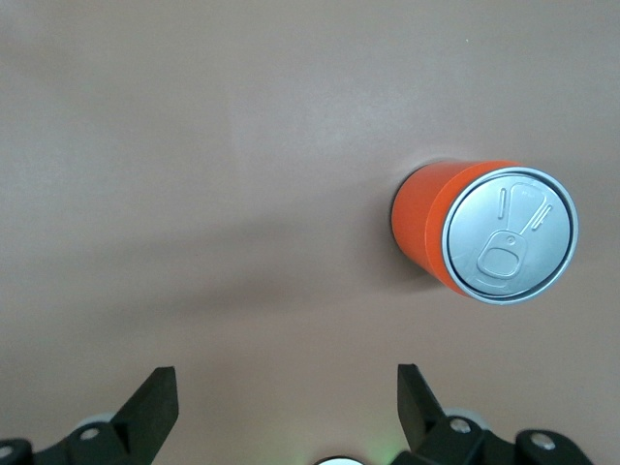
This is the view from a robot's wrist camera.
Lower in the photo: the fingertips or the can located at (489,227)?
The fingertips
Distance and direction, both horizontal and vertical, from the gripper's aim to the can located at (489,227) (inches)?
Right by 8.7 in and up by 1.4 in
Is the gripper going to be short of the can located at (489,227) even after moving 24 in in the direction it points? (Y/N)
N
